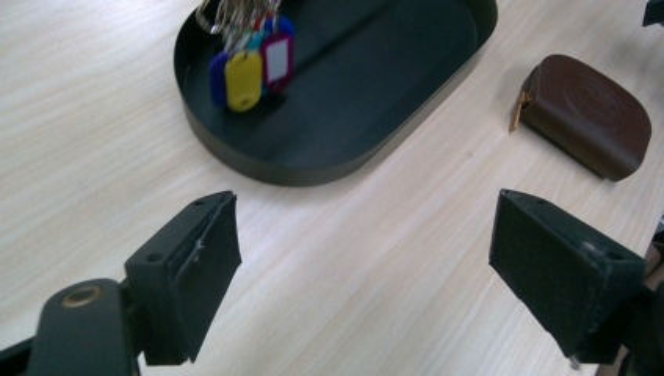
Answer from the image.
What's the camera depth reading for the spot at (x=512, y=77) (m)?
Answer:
0.310 m
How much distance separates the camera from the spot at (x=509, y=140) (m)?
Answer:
0.279 m
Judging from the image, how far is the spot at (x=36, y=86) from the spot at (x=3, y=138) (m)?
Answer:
0.038 m
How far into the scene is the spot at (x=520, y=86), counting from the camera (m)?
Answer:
0.308 m
